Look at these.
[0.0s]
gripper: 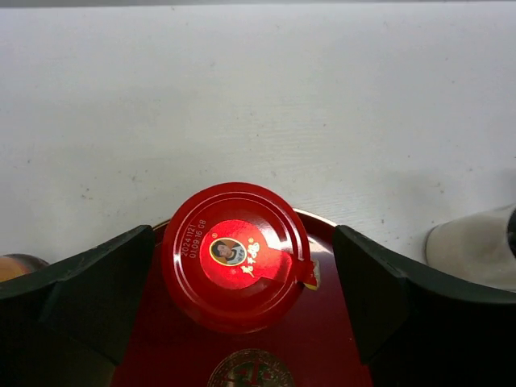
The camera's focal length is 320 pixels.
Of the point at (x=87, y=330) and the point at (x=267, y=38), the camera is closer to the point at (x=87, y=330).
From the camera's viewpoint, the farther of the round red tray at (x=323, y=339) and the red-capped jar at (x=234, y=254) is the round red tray.
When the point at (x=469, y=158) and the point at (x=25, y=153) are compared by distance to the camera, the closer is the point at (x=25, y=153).
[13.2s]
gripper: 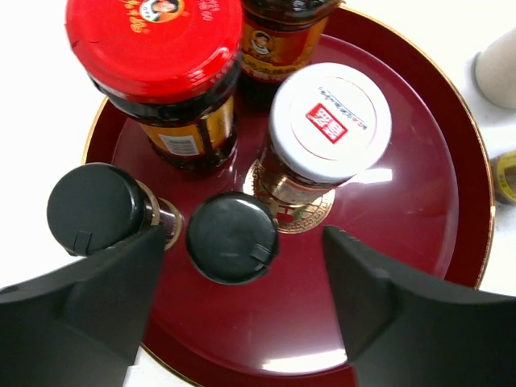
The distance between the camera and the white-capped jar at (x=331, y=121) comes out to 15.7 centimetres.
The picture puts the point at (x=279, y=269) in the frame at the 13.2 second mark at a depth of 23.9 centimetres.
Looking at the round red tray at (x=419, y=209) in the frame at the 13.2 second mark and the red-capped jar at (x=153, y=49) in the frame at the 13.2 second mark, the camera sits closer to the red-capped jar.
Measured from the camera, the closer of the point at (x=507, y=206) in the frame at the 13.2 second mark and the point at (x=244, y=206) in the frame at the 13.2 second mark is the point at (x=244, y=206) in the frame at the 13.2 second mark.
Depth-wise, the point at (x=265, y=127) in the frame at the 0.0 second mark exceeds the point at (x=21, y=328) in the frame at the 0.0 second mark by 24.9 centimetres.
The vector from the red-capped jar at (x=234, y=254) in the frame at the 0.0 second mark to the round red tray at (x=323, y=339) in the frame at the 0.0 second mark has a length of 16.9 centimetres.
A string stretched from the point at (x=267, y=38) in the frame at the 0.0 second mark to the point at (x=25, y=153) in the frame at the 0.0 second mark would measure 26.8 centimetres.
